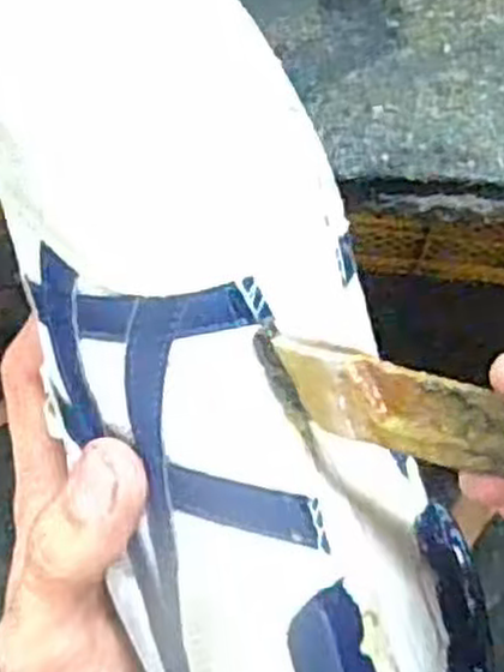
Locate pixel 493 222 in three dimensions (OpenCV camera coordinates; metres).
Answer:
(0.121, -0.057, 0.456)

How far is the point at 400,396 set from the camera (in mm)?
218

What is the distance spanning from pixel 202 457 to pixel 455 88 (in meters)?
0.288

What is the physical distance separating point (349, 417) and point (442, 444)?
0.023 m

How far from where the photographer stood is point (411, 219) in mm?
461

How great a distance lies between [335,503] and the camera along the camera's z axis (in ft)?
0.804

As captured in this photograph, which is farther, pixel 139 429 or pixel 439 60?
pixel 439 60

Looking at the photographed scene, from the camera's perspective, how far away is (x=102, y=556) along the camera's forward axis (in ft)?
0.782

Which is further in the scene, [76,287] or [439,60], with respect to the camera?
[439,60]

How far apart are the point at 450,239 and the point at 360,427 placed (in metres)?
0.258

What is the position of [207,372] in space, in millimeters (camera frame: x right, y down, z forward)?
(-11, 9, 233)

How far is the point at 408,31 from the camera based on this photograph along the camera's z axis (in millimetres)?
463

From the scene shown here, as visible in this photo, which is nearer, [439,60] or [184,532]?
[184,532]

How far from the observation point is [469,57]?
45.6cm

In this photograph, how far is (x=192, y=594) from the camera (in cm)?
24.3

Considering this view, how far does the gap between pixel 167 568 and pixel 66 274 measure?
8.0 centimetres

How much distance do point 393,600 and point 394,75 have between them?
0.943 ft

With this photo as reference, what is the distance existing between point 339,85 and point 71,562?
297mm

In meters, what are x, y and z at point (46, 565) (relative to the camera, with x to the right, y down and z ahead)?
(-0.050, 0.056, 0.237)

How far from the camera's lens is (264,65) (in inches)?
10.82

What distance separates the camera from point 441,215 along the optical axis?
458 mm
